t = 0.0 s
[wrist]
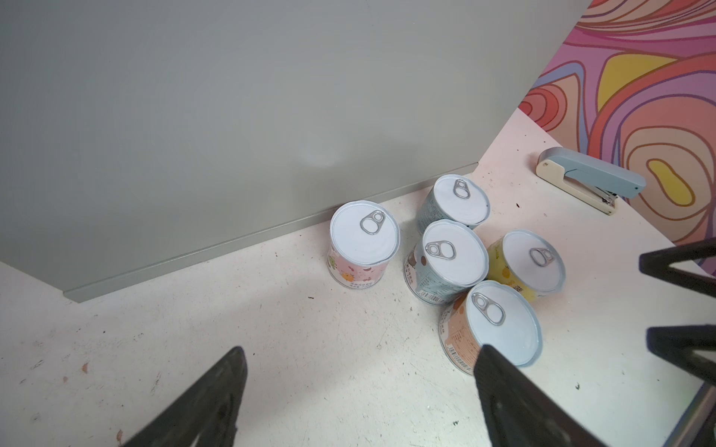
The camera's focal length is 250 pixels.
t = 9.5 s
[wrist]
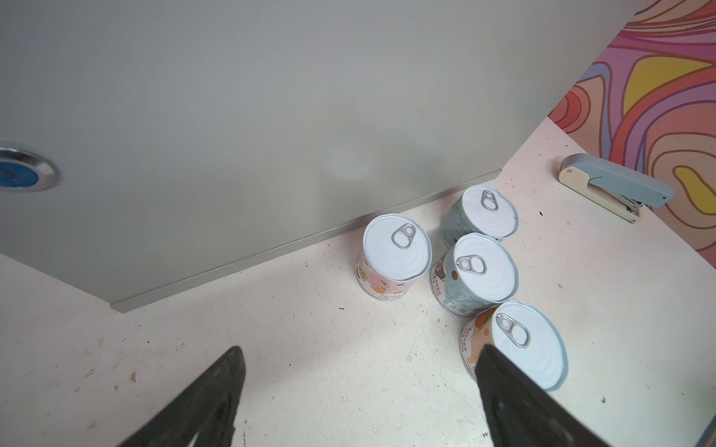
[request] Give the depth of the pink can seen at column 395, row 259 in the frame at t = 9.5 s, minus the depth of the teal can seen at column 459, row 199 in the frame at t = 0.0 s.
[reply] -5.7 cm
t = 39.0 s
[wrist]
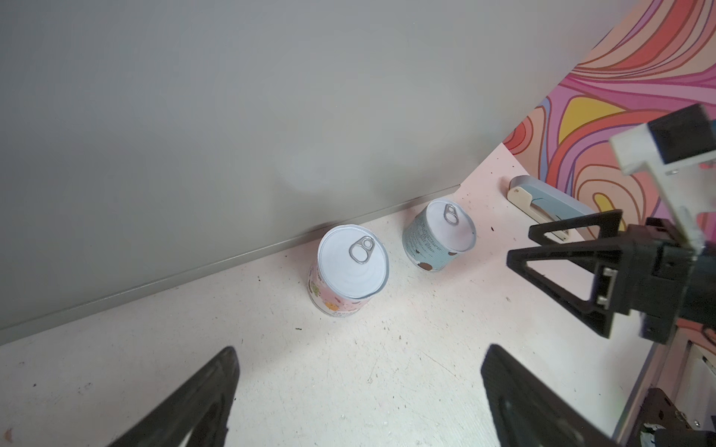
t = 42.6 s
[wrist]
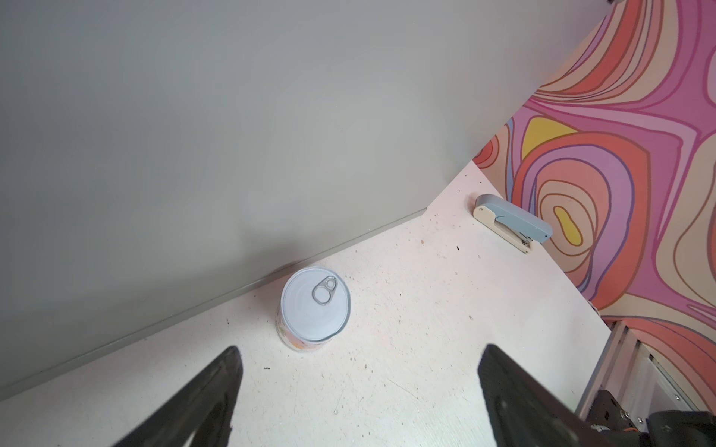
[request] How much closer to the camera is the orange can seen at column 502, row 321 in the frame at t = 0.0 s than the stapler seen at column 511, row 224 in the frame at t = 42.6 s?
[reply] 27.9 cm
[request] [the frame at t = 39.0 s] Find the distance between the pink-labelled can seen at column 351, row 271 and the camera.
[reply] roughly 24.0 cm
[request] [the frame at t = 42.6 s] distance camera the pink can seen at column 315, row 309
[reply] roughly 26.0 cm
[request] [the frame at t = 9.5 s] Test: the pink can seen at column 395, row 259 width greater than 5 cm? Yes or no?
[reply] yes
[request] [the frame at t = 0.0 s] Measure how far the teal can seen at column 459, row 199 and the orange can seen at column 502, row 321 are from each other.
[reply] roughly 13.8 cm
